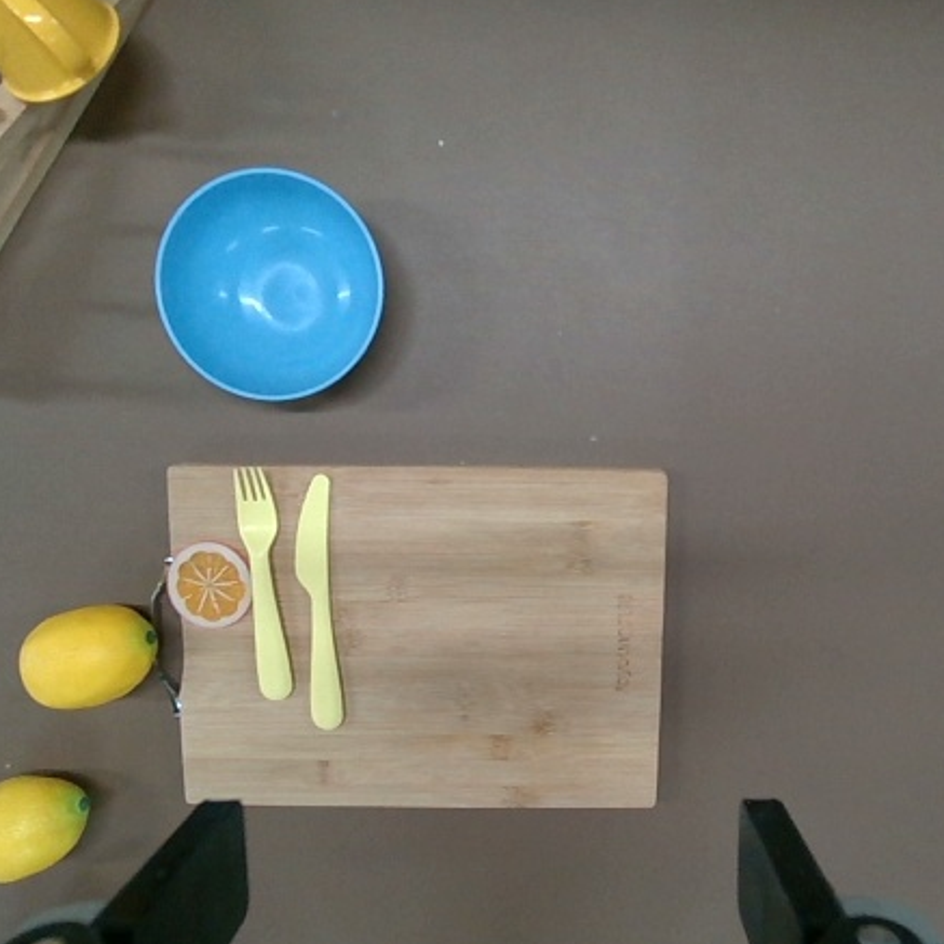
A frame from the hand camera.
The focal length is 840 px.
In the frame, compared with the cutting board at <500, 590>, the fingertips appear lower.
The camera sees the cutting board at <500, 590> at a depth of 56.3 centimeters.
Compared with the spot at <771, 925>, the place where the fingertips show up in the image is higher.
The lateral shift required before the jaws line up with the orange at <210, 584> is 21.4 centimeters to the left.
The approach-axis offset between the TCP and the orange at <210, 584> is 39.1 centimeters.
